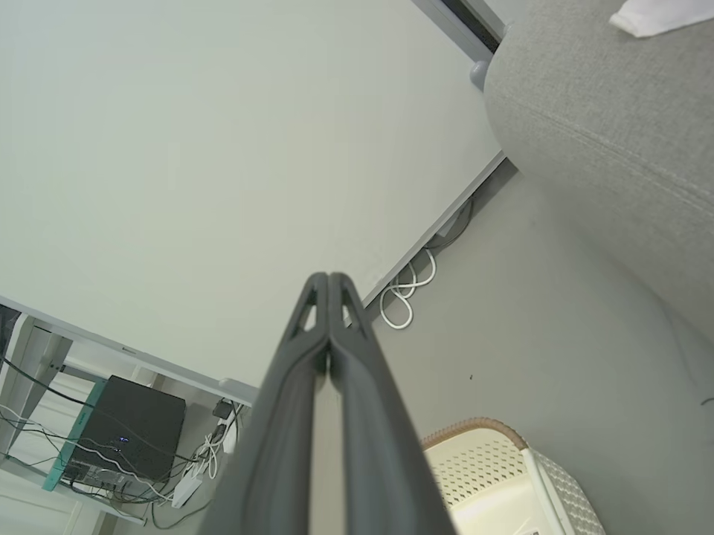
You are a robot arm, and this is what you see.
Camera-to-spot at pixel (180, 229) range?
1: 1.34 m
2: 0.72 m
2: 0.72 m
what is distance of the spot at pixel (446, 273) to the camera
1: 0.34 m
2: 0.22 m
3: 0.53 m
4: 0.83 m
4: 0.83 m
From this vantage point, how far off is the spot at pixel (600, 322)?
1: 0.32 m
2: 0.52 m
2: 0.52 m
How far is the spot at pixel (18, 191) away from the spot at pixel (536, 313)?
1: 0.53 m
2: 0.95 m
2: 0.95 m
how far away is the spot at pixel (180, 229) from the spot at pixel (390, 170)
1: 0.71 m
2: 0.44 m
2: 0.44 m
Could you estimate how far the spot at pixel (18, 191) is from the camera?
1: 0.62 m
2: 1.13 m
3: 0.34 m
1: 0.62 m
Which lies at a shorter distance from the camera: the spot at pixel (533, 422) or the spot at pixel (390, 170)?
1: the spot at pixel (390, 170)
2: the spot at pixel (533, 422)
2: the spot at pixel (533, 422)
